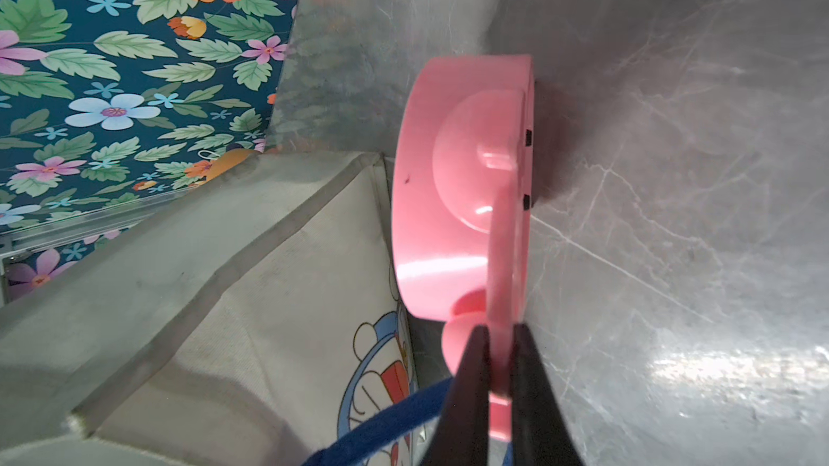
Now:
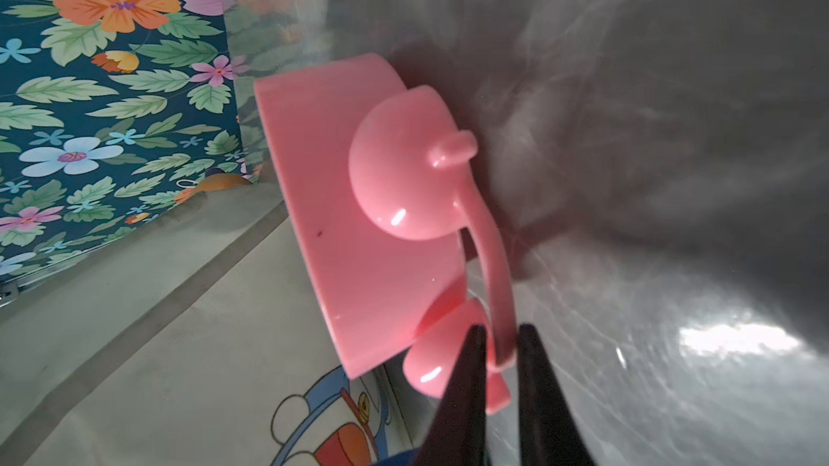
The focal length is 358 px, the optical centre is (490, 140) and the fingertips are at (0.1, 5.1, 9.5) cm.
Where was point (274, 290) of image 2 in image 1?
[351, 233]
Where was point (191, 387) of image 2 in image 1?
[297, 294]
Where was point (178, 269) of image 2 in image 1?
[276, 205]
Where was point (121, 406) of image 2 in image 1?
[257, 297]
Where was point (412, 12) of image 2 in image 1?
[547, 2]
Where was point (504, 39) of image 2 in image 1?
[632, 24]
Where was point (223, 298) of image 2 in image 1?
[320, 229]
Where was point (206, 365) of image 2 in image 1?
[306, 279]
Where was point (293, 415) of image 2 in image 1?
[366, 339]
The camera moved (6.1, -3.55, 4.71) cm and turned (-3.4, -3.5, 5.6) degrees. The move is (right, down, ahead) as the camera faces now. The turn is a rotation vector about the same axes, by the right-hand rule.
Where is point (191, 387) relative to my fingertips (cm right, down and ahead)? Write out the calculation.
Same point in image 1: (297, 294)
Lens distortion: small
Without the rotation = (297, 294) rotated by (3.4, 3.5, -5.6) degrees = (342, 281)
Shift in x = 342 - 191 = 151 px
Pixels from centre = 342 - 490 = -148 px
Depth = (focal length · move right - pixels from centre · move ahead) / shift = (358 · 6.1 - (-148) · 4.71) / 151 = (2183.8 - (-697.08)) / 151 = 2880.88 / 151 = 19.1 cm
Right of the camera ≈ -16.1 cm
Down from the camera ≈ 12.4 cm
From the fingertips = (right, down, depth) - fingertips = (-16.1, 12.4, 19.1) - (0.1, 5.1, 9.5) = (-16.2, 7.3, 9.6) cm
Between the fingers? no
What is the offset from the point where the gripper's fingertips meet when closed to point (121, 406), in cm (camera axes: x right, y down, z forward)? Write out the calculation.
Same point in image 1: (257, 297)
Lens distortion: small
Without the rotation = (257, 297) rotated by (3.4, 3.5, -5.6) degrees = (306, 287)
Shift in x = 306 - 121 = 185 px
Pixels from centre = 306 - 490 = -184 px
Depth = (focal length · move right - pixels from centre · move ahead) / shift = (358 · 6.1 - (-184) · 4.71) / 185 = (2183.8 - (-866.64)) / 185 = 3050.44 / 185 = 16.5 cm
Right of the camera ≈ -17.1 cm
Down from the camera ≈ 11.5 cm
From the fingertips = (right, down, depth) - fingertips = (-17.1, 11.5, 16.5) - (0.1, 5.1, 9.5) = (-17.2, 6.4, 7.0) cm
Between the fingers? no
